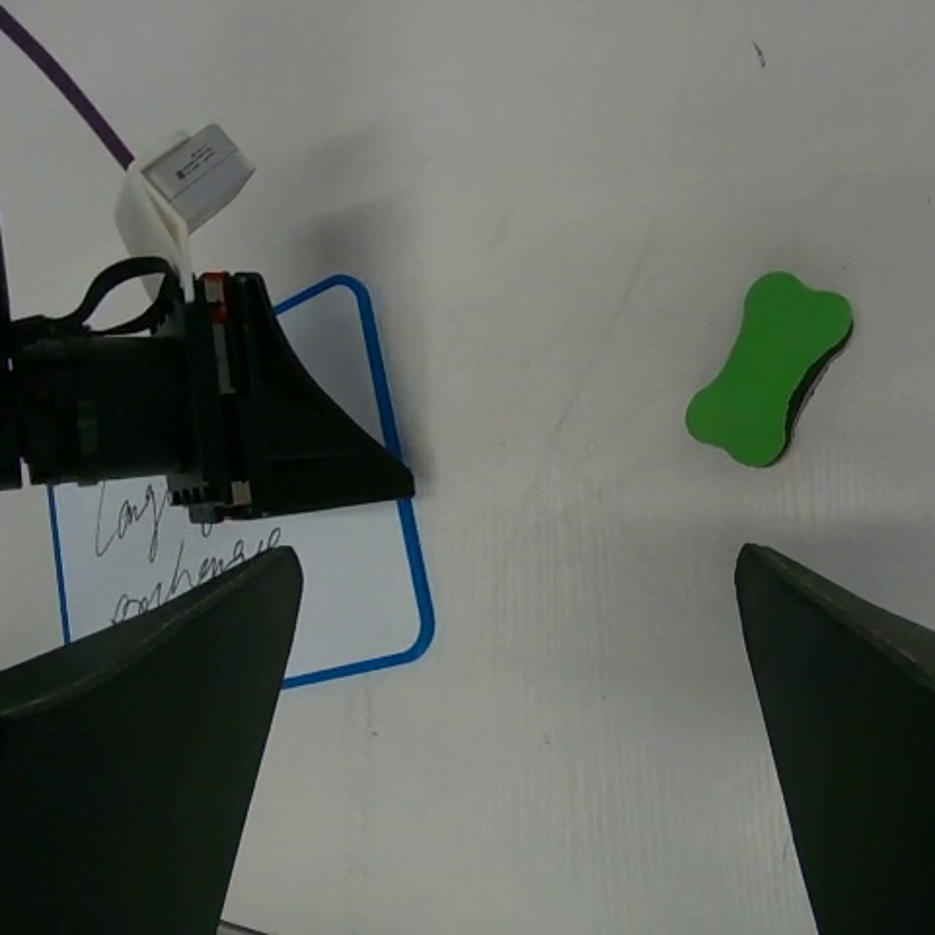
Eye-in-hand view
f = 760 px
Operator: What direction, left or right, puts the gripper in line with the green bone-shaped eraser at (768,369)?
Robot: Right.
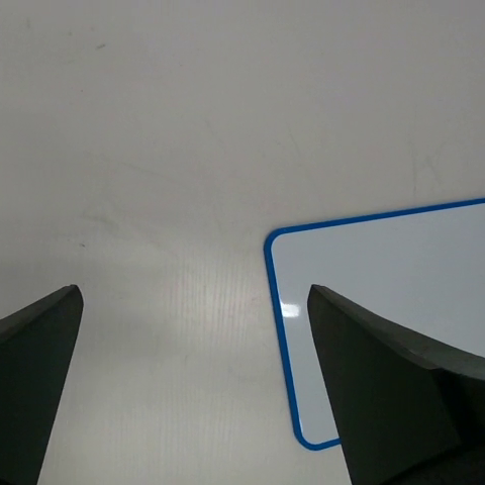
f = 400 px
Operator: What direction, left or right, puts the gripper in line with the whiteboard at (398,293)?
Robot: Right.
